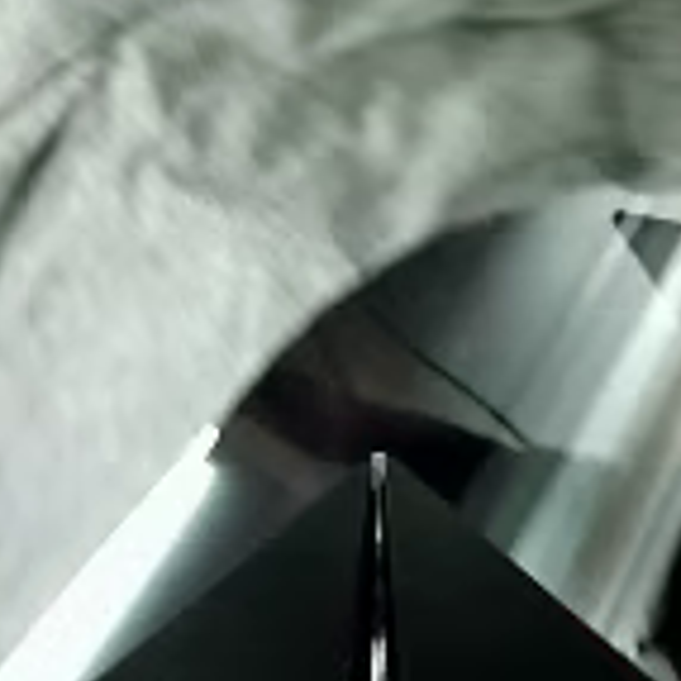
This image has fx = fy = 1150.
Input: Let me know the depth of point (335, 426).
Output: I'd say 0.330 meters.
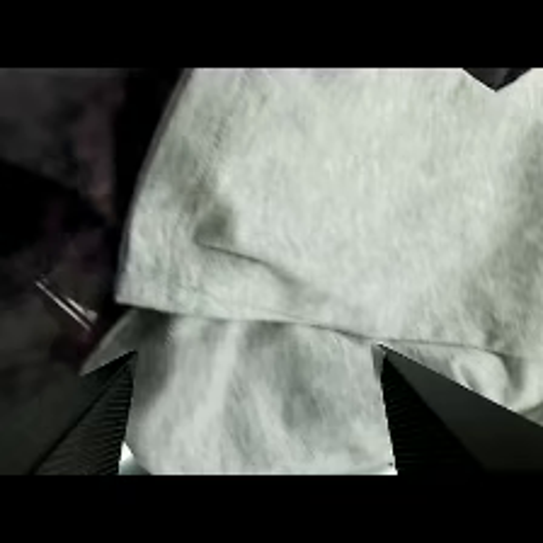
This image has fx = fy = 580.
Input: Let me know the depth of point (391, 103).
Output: I'd say 0.256 meters.
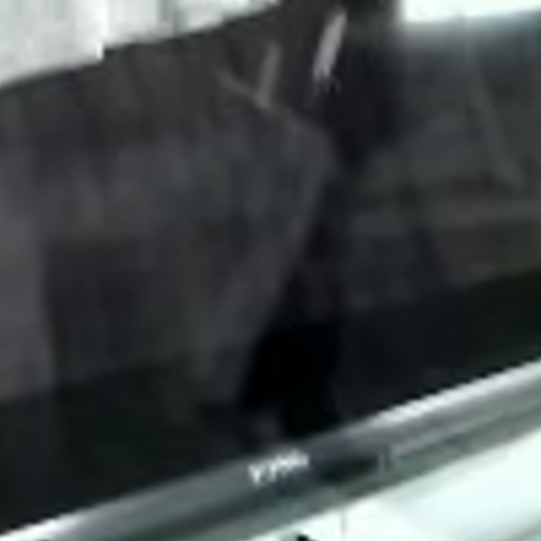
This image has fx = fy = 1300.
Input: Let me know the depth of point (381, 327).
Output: I'd say 0.504 meters.
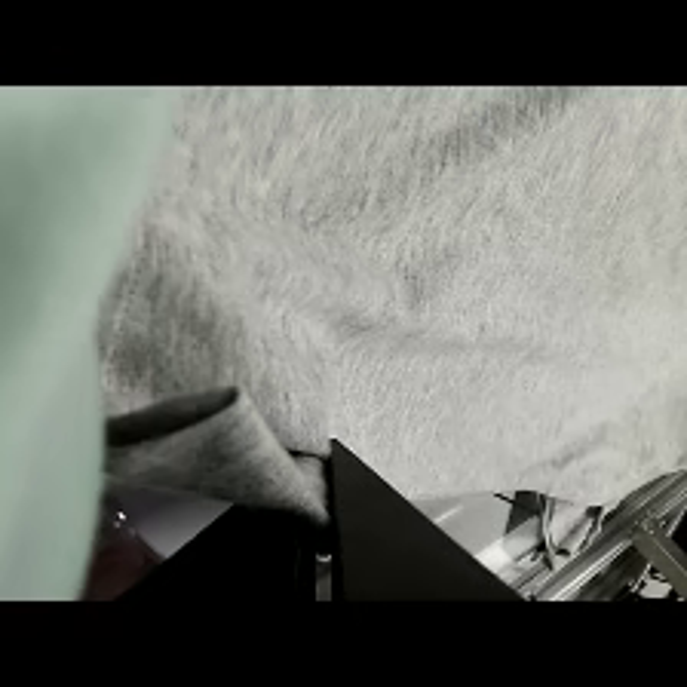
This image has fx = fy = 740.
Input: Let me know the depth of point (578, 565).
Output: I'd say 0.540 meters.
